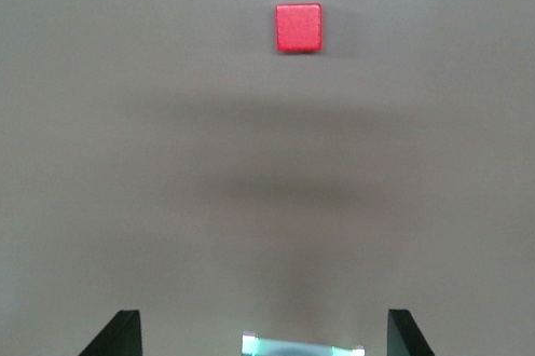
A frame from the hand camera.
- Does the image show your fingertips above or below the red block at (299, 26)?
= below
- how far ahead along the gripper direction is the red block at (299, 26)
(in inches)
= 12.1
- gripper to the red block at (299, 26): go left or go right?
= right
